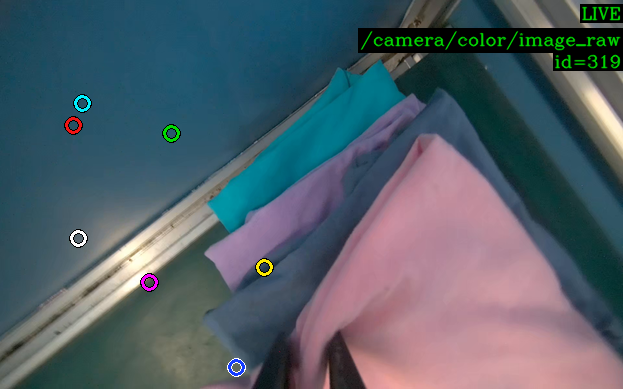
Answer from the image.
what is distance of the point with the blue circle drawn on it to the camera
20.0 cm.

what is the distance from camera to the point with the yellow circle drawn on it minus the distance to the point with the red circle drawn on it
6.7 cm.

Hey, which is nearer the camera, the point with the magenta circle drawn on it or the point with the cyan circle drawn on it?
The point with the cyan circle drawn on it.

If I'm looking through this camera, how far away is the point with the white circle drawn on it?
15.6 cm.

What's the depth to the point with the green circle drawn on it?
13.3 cm.

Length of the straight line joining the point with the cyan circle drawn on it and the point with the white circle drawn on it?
11.6 cm.

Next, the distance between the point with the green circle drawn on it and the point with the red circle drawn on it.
4.3 cm.

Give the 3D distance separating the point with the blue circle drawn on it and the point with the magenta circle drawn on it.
10.8 cm.

